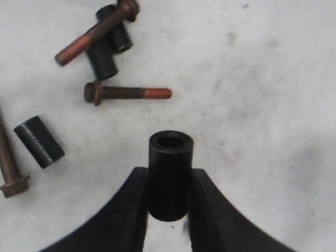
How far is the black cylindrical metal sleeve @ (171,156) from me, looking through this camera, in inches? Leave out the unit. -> 4.0
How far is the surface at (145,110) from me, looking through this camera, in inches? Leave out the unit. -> 8.9
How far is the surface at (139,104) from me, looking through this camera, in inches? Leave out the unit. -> 8.9
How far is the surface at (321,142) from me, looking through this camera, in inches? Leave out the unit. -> 12.2
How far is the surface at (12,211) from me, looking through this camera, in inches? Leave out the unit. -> 7.4
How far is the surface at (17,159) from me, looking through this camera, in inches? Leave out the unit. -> 7.5
